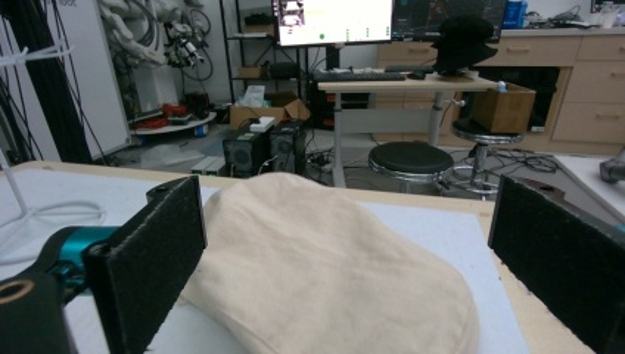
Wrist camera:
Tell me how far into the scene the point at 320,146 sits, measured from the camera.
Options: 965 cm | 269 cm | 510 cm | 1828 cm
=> 269 cm
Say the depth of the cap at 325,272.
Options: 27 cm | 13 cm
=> 27 cm
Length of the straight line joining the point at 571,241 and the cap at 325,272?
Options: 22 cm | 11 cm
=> 22 cm
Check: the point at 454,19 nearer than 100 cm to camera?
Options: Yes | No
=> No
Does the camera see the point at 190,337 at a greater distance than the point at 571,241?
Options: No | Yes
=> Yes
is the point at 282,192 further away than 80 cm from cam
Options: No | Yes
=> No
